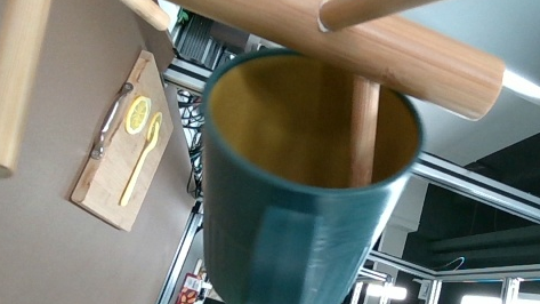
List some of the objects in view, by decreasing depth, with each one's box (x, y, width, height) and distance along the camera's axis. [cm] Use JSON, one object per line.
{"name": "yellow spoon", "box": [120, 112, 42, 95], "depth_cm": 78.7}
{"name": "yellow lemon slice", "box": [124, 96, 27, 39], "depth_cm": 66.3}
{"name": "wooden cutting board", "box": [71, 51, 103, 180], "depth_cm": 63.1}

